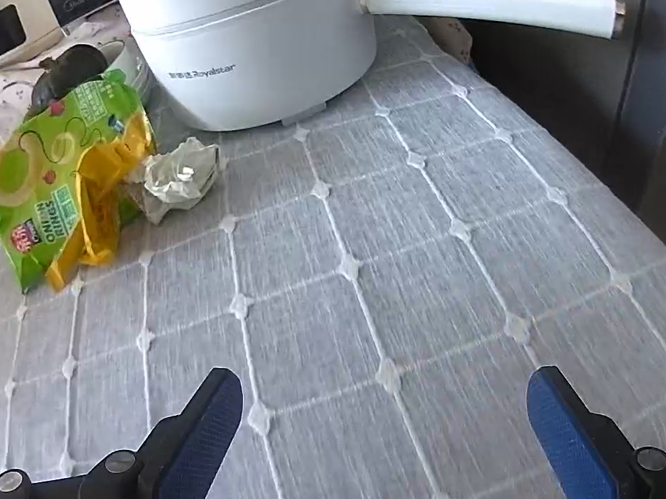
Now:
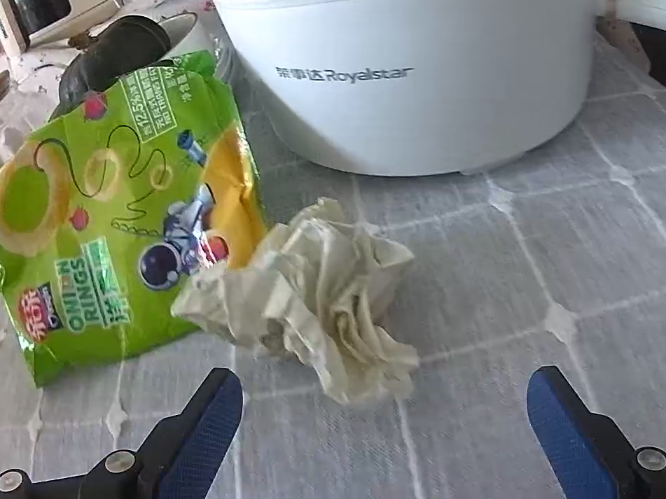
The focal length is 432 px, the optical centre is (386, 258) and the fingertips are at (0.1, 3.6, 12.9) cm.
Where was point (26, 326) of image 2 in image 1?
[17, 247]
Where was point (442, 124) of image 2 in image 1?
[258, 94]
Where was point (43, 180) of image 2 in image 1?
[25, 157]
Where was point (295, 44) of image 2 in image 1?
[176, 59]
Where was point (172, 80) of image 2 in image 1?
[102, 88]
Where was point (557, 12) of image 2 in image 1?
[317, 20]
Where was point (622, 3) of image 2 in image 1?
[370, 4]
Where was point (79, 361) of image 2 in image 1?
[53, 261]
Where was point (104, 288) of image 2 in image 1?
[67, 214]
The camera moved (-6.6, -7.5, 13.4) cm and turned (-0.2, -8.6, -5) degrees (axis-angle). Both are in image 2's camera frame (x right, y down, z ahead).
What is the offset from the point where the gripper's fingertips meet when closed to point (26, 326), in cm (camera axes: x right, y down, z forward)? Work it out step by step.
In image 1: (17, 247)
Lens distortion: too large to triangulate
Estimated depth ≈ 17.3 cm
Right of the camera ≈ -19.6 cm
Down from the camera ≈ 3.7 cm
From the fingertips = (right, down, depth) − fingertips = (-19.6, 3.7, 17.3) − (0.1, 3.6, 12.9) = (-19.7, 0.1, 4.4) cm
Between the fingers? no
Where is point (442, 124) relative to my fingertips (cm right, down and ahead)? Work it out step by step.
In image 1: (258, 94)
Lens distortion: too large to triangulate
Estimated depth ≈ 18.7 cm
Right of the camera ≈ 2.5 cm
Down from the camera ≈ -6.1 cm
From the fingertips = (right, down, depth) − fingertips = (2.5, -6.1, 18.7) − (0.1, 3.6, 12.9) = (2.4, -9.7, 5.8) cm
Between the fingers? no
